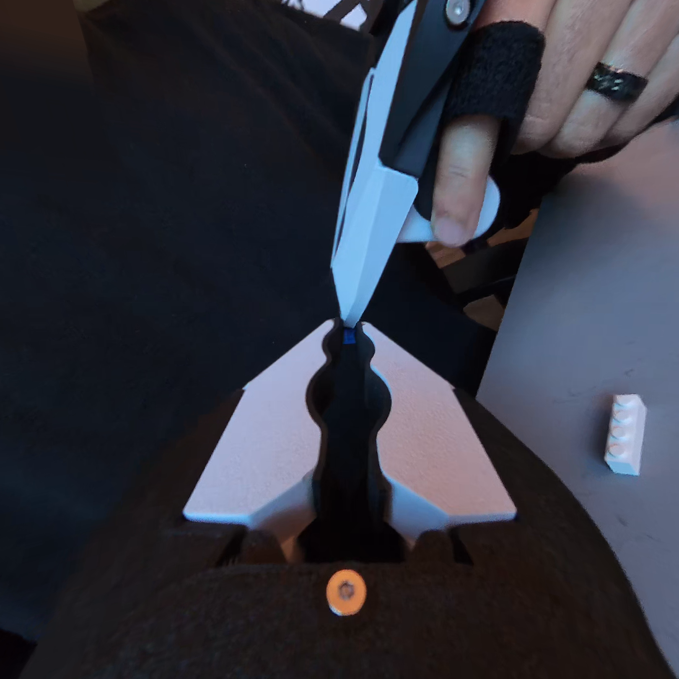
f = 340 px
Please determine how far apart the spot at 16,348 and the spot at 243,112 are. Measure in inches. 8.1 in
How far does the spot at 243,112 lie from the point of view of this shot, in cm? 25.5 cm
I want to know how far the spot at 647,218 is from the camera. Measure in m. 0.216 m
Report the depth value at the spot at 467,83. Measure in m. 0.097 m
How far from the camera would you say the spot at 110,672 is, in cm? 4.1 cm
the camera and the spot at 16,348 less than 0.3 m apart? yep
